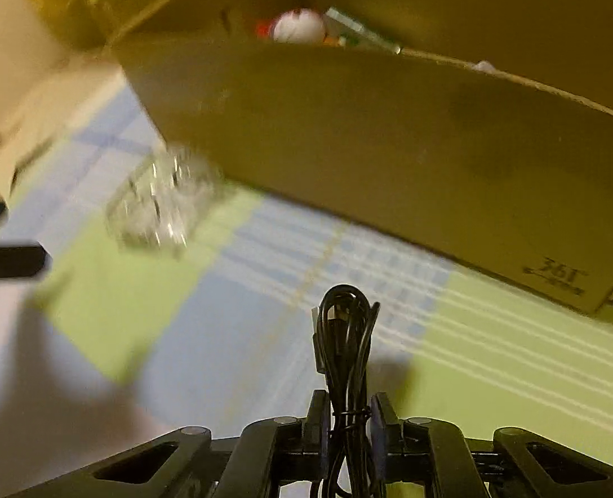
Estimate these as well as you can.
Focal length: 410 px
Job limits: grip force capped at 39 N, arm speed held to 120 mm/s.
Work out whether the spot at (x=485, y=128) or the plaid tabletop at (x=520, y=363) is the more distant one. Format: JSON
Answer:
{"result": "plaid tabletop at (x=520, y=363)"}
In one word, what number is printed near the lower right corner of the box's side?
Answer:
361
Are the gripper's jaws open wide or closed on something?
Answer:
The gripper is closed on a bundled cable.
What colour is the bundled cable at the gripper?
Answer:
The bundled cable is black.
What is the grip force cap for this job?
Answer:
39 N
